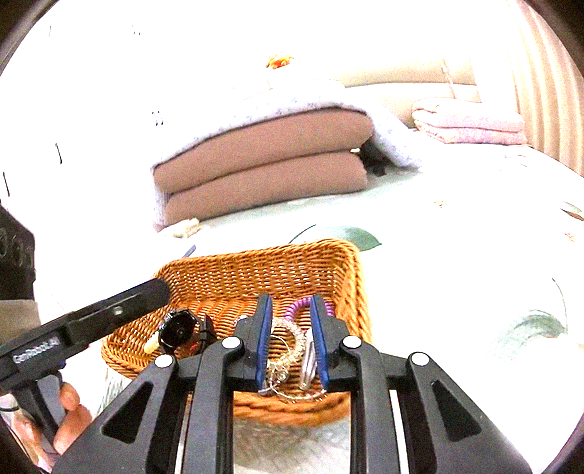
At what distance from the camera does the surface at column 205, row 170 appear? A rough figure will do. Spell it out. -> fifty-four centimetres
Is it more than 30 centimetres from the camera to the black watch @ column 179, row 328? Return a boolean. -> false
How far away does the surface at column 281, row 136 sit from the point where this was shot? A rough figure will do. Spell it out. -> forty-eight centimetres
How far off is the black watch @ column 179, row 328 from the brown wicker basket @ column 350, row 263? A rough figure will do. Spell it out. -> nineteen centimetres
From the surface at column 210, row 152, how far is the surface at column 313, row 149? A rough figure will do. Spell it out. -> twenty-six centimetres
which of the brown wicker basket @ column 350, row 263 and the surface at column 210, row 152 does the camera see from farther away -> the surface at column 210, row 152
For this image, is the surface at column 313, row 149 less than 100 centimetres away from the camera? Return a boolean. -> true
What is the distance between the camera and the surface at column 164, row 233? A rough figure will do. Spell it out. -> fifty centimetres
